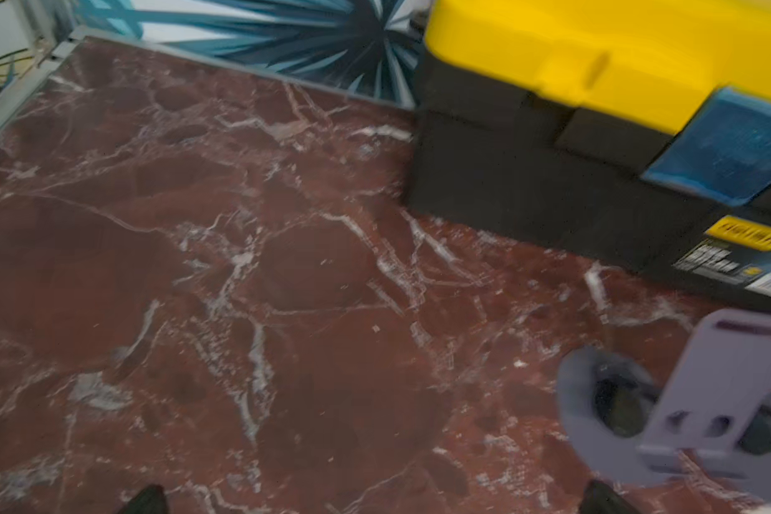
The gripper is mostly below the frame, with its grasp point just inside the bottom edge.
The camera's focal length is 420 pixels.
[request] sideways offset the lilac stand located at [708, 402] vs gripper
Measure in inches.
[reply] 6.8 in right.
[request] How far ahead along the tool axis is the lilac stand located at [708, 402] from the TCP, in inches?
[reply] 4.0 in.
